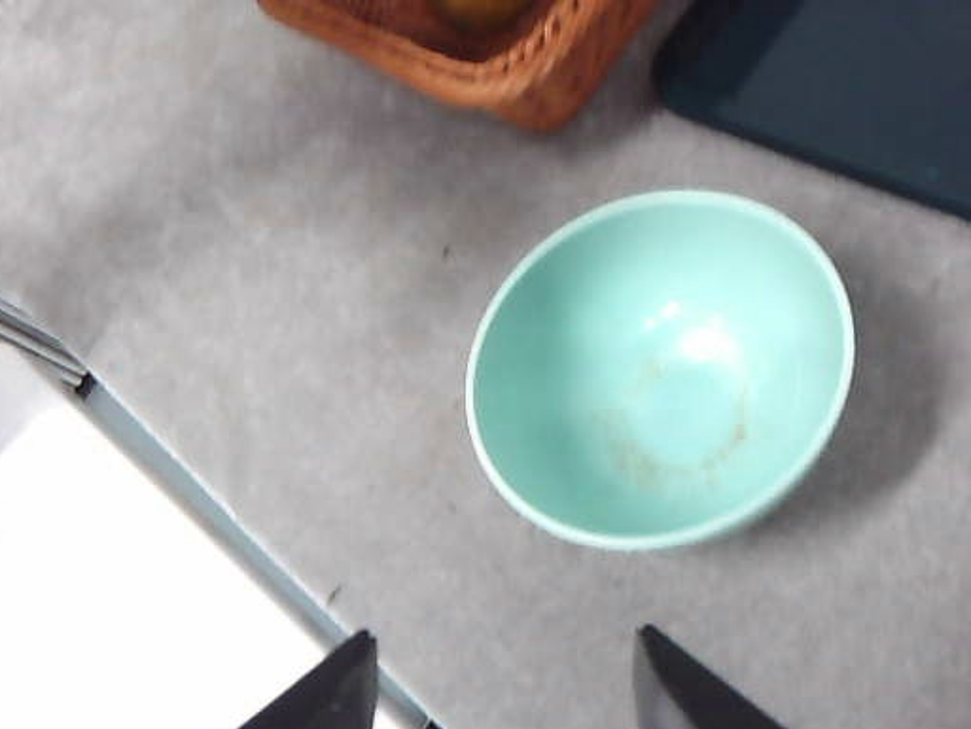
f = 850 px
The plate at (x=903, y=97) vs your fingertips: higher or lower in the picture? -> higher
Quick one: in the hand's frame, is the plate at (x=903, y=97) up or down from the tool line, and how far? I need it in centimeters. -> up 7.9 cm
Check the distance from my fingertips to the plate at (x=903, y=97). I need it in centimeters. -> 28.7 cm
